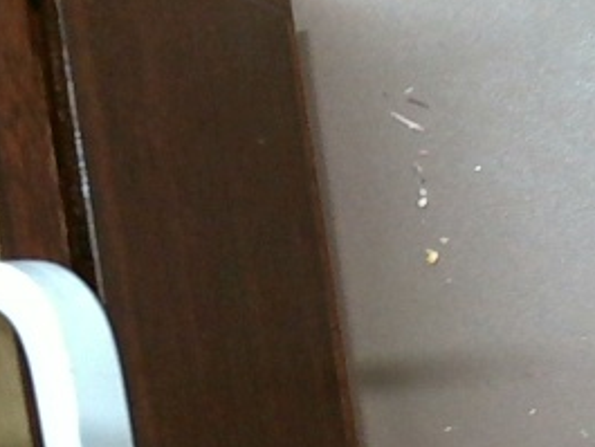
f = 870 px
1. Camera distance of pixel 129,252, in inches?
~7.7 inches
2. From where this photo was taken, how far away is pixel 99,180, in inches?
~7.6 inches
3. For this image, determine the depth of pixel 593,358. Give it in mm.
~243 millimetres
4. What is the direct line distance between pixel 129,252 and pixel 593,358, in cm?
~13.5 centimetres
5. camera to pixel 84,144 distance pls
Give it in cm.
~19.1 centimetres
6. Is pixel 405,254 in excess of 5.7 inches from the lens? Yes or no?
yes
